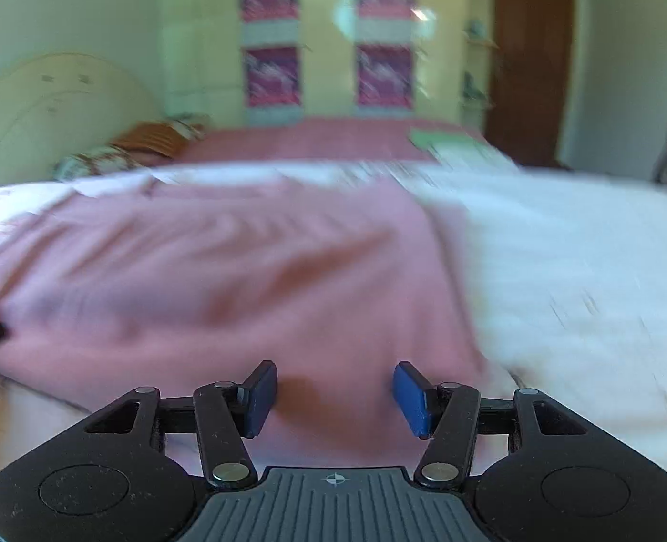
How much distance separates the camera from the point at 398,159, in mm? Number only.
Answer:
1191
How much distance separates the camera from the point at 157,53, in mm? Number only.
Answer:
1857
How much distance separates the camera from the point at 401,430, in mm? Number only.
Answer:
123
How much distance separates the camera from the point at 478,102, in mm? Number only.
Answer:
2286
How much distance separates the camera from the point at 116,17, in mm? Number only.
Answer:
1344
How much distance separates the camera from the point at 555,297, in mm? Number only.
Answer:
207
